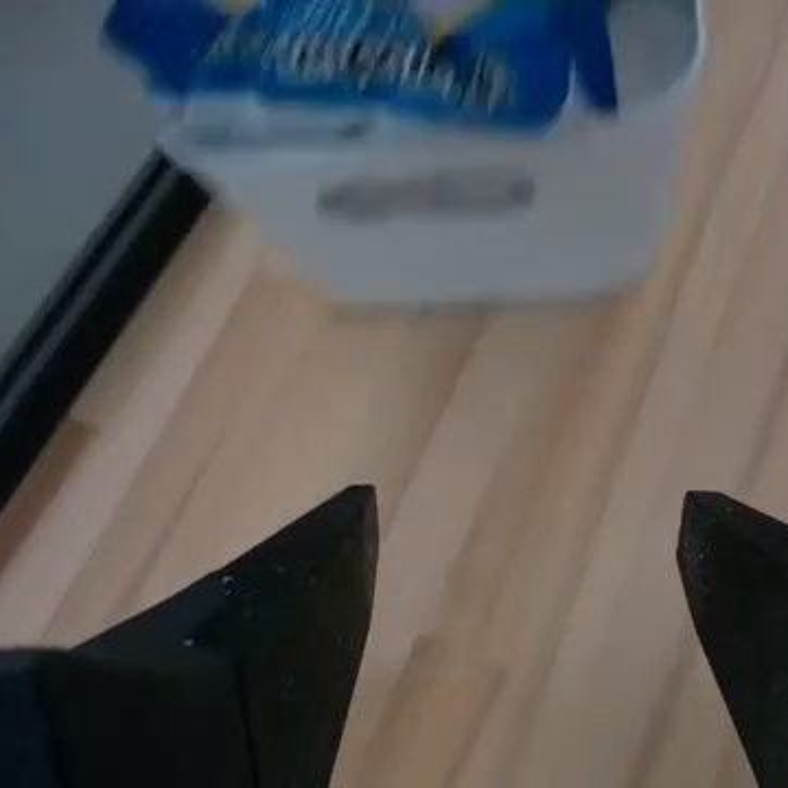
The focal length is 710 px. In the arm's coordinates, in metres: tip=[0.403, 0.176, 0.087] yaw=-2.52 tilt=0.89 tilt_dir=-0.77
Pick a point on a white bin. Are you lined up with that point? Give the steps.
White bin: at (530, 233)
Going straight down, the gripper lands at: (589, 640)
Gap right in the image ~ -0.004 m
Gap up in the image ~ 0.100 m
Image right, in the arm's axes = (cos(yaw), sin(yaw)) = (cos(-2.52), sin(-2.52)) = (-0.813, -0.582)
Image up, in the arm's axes = (-sin(yaw), cos(yaw)) = (0.582, -0.813)
Move = gap right * image right + gap up * image up = -0.004 * (-0.813, -0.582) + 0.100 * (0.582, -0.813) = (0.061, -0.079) m
New position = tip + move = (0.403, 0.176) + (0.061, -0.079) = (0.464, 0.097) m
Distance to move = sqrt(0.061**2 + (-0.079)**2) = 0.100 m
Lined up (within 0.02 m)? 0.100 >= 0.02, so no
